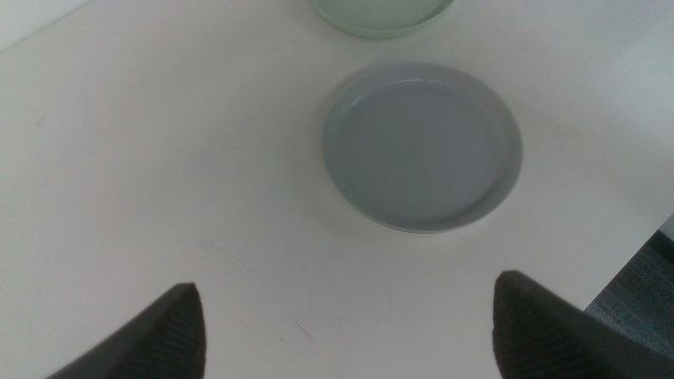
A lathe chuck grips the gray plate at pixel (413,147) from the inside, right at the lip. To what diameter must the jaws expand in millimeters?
Approx. 170 mm
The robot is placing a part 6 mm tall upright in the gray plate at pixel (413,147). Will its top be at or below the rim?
Yes
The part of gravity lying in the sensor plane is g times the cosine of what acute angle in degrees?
Approx. 63 degrees
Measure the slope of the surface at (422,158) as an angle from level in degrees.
Approx. 1 degree
